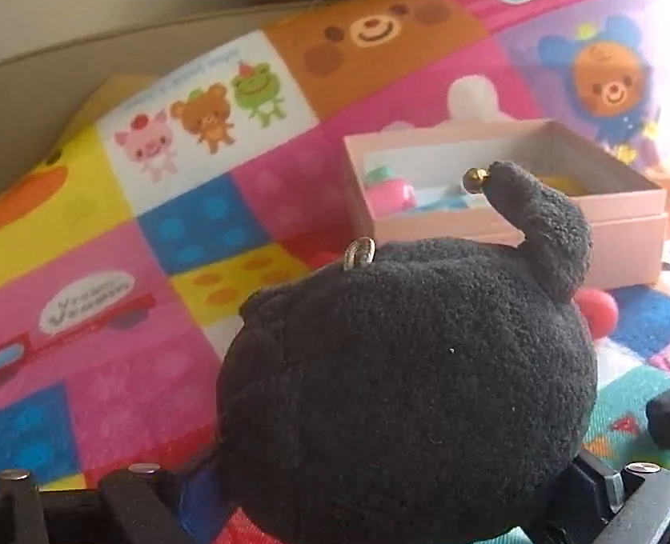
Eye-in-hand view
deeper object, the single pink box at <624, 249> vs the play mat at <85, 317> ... The play mat
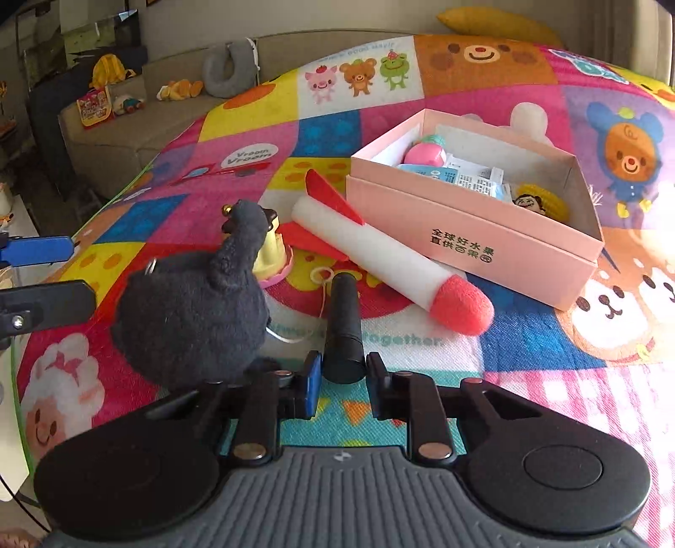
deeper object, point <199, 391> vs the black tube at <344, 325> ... The black tube at <344, 325>
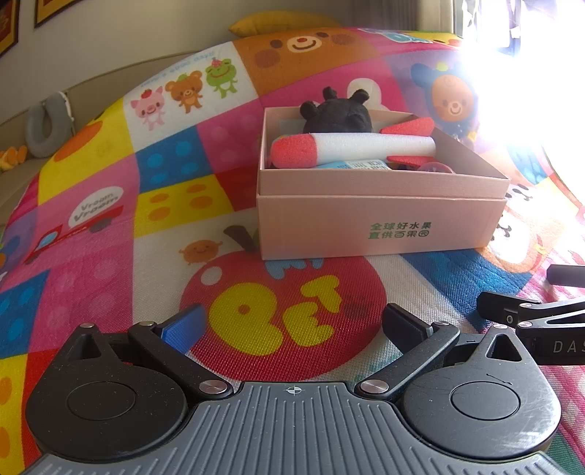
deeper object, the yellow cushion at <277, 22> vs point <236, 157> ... The yellow cushion at <277, 22>
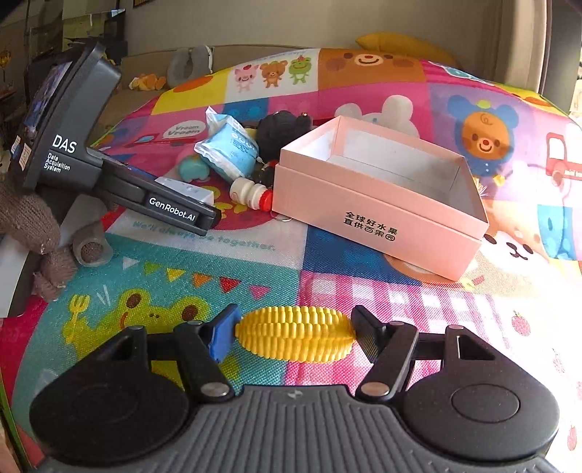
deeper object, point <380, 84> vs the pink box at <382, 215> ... Point <380, 84>
